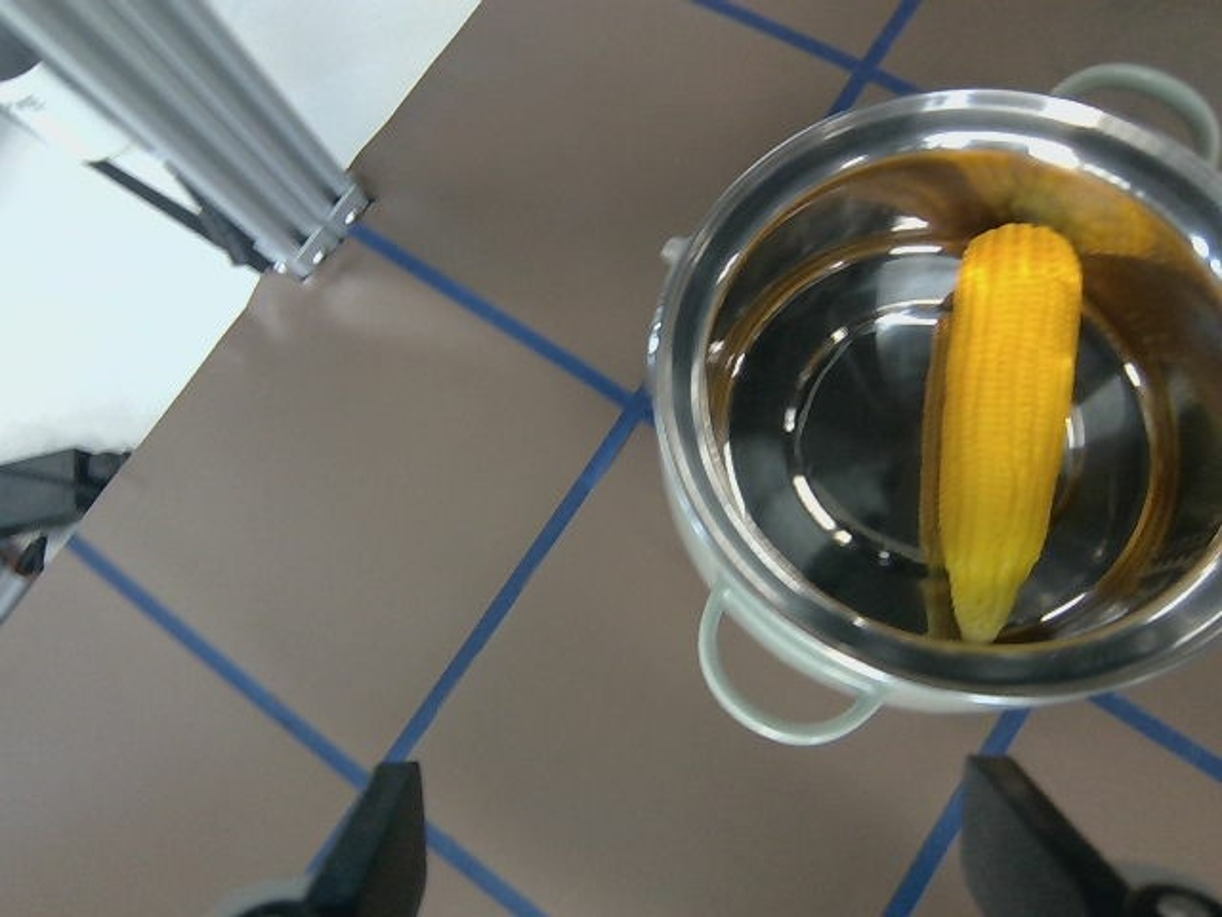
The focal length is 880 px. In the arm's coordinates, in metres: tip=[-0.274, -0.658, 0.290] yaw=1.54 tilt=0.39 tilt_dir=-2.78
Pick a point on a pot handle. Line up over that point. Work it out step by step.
Pot handle: pixel (783, 730)
Spot straight below the gripper: (734, 724)
Offset right in the image ~ 0.022 m
Offset up in the image ~ 0.002 m
Image right, in the arm's axes = (cos(yaw), sin(yaw)) = (cos(1.54), sin(1.54)) = (0.031, 1.000)
Image up, in the arm's axes = (-sin(yaw), cos(yaw)) = (-1.000, 0.031)
Move = offset right * image right + offset up * image up = 0.022 * (0.031, 1.000) + 0.002 * (-1.000, 0.031) = (-0.001, 0.022) m
Goal = tip + move = (-0.274, -0.658) + (-0.001, 0.022) = (-0.275, -0.636) m
Length of the move = sqrt((-0.001)**2 + 0.022**2) = 0.022 m
Lined up to begin with (within 0.02 m)? 0.022 >= 0.02, so no
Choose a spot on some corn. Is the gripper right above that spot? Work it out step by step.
Corn: pixel (1012, 348)
Spot straight below the gripper: (734, 724)
Offset right in the image ~ 0.124 m
Offset up in the image ~ 0.153 m
Image right, in the arm's axes = (cos(yaw), sin(yaw)) = (cos(1.54), sin(1.54)) = (0.031, 1.000)
Image up, in the arm's axes = (-sin(yaw), cos(yaw)) = (-1.000, 0.031)
Move = offset right * image right + offset up * image up = 0.124 * (0.031, 1.000) + 0.153 * (-1.000, 0.031) = (-0.149, 0.129) m
Goal = tip + move = (-0.274, -0.658) + (-0.149, 0.129) = (-0.423, -0.529) m
Length of the move = sqrt((-0.149)**2 + 0.129**2) = 0.197 m
Lined up (within 0.02 m)? 0.197 >= 0.02, so no
